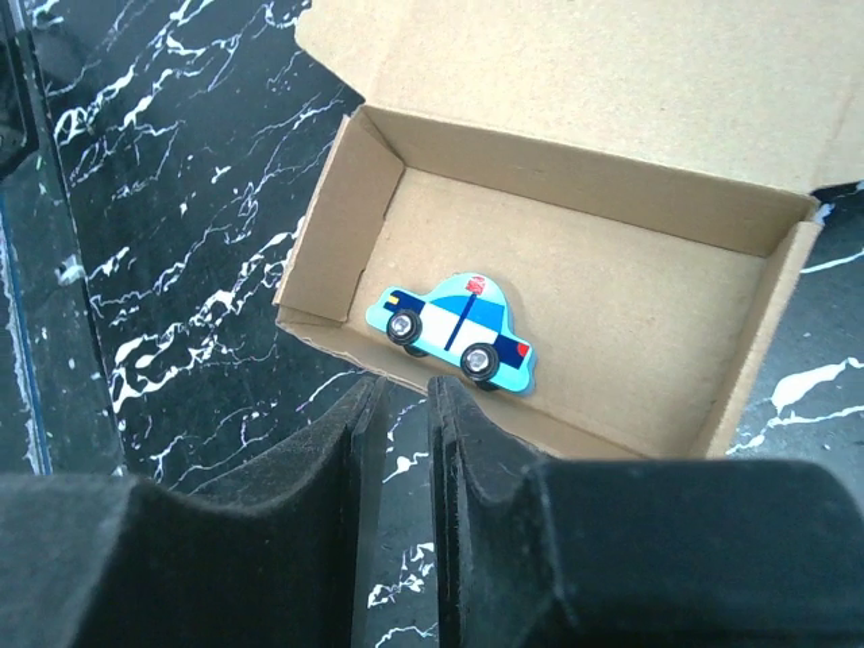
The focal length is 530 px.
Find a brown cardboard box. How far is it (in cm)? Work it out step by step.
Pixel: (616, 158)
Edge pixels: (303, 228), (818, 228)
Apparent size = 818 - 303 = 515 px
Physical size ≈ 18.7 cm
Distance = focal length · physical size / apparent size = 530 · 18.7 / 515 = 19.2 cm
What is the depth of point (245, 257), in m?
0.310
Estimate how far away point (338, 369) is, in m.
0.275
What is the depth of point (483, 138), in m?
0.212
